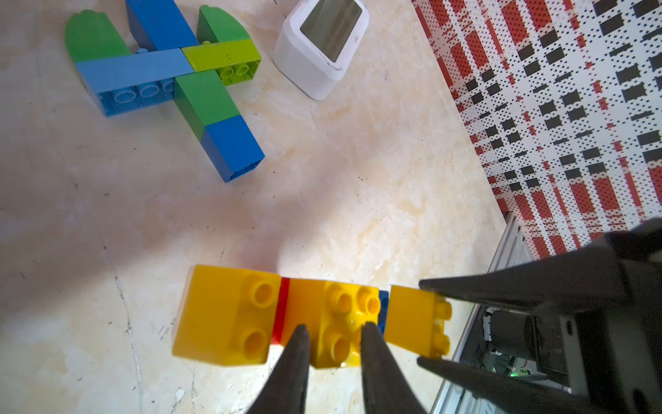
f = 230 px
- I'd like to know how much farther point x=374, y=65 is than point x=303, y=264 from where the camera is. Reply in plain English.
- Roughly 13.2 centimeters.
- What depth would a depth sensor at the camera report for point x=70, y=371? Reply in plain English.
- That's 14.0 centimeters.
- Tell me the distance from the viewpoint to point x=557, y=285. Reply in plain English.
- 9.8 centimeters.
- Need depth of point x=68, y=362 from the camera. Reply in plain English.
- About 14.0 centimeters from the camera.
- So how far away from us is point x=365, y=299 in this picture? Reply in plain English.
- 10.7 centimeters.
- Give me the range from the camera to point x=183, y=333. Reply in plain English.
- Depth: 9.4 centimeters.
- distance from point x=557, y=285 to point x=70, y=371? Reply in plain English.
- I get 26.4 centimeters.
